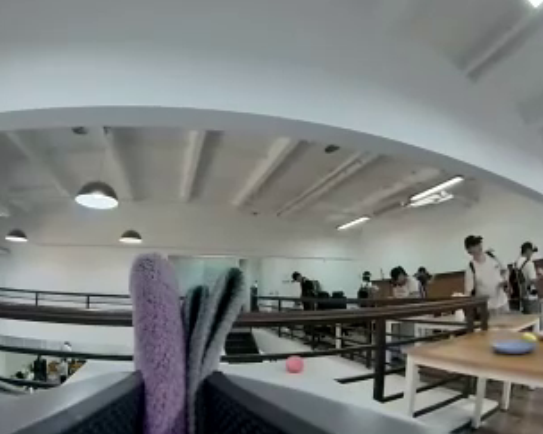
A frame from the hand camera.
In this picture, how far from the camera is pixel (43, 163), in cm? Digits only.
374.3

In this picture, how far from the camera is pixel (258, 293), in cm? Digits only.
661.2

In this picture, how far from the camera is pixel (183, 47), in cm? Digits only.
163.9

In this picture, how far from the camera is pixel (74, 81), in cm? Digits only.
129.8

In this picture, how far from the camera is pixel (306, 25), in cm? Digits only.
212.3

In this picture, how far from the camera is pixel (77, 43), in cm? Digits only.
137.6

